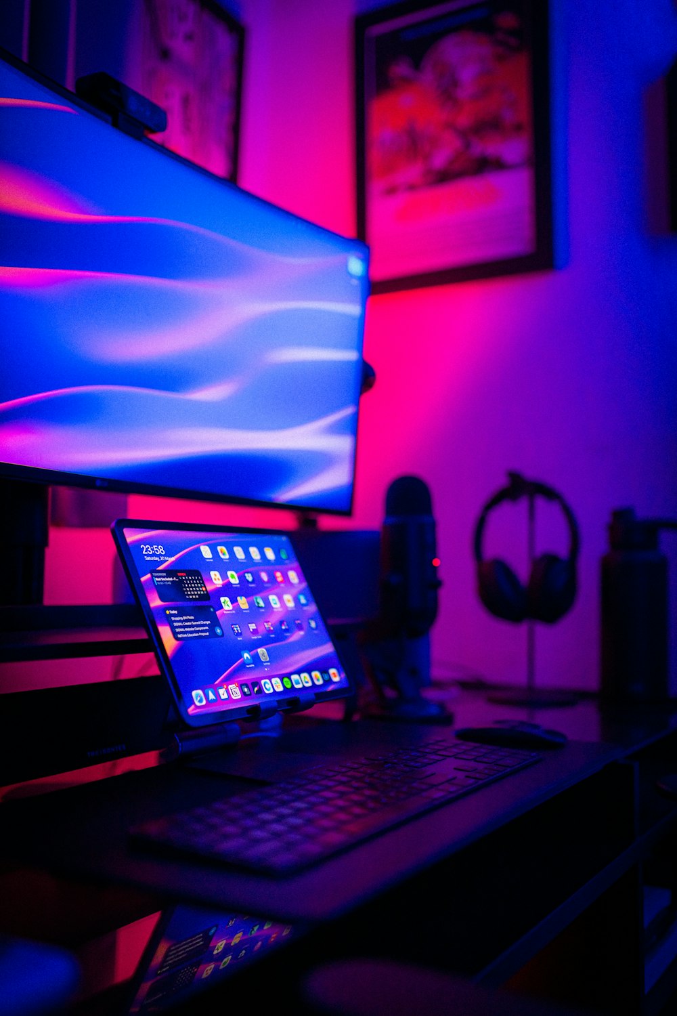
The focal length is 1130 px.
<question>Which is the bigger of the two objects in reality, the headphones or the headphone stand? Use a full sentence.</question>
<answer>Setting the headphones against the headphone stand, the bigger one is the headphone stand.</answer>
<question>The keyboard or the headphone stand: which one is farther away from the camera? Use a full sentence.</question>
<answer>Looking at the keyboard and the headphone stand, the one further back is the headphone stand.</answer>
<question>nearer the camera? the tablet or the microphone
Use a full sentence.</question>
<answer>Comparing the tablet with the microphone, the nearer to the camera is the tablet.</answer>
